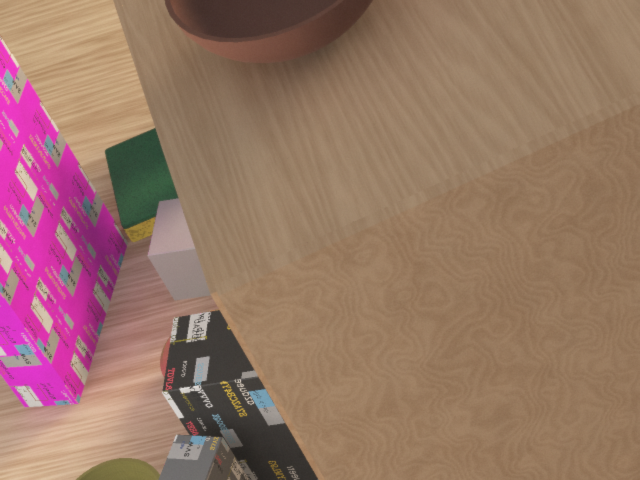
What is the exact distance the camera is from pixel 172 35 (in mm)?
1079

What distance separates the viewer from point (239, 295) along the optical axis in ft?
3.073

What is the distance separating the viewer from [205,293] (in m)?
1.695

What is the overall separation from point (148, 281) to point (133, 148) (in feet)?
0.497

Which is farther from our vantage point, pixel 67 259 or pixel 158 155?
pixel 158 155

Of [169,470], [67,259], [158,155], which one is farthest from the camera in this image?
[158,155]

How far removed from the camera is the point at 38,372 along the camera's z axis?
1637 millimetres

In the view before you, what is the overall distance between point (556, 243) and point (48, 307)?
0.744 m

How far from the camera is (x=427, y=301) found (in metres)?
0.973

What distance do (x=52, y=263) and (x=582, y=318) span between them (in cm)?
72.6

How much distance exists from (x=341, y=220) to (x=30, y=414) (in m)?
0.796

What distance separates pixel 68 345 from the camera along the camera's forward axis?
165.5 cm

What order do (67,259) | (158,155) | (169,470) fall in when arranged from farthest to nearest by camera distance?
(158,155)
(67,259)
(169,470)

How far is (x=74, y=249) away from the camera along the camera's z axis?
168.0 cm

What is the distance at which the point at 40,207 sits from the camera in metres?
1.630

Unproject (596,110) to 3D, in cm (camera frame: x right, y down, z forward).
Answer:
(13.2, -6.2, 93.1)

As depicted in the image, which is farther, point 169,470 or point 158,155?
point 158,155

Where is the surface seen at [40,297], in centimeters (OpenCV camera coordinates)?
(-23.1, 4.8, 161.7)

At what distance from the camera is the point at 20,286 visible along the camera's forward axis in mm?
1588

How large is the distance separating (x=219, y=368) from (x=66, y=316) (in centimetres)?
32.5

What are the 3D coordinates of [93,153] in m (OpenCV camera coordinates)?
(-0.217, -0.083, 1.877)

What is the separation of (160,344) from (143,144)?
0.230m

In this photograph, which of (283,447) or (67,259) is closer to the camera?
(283,447)
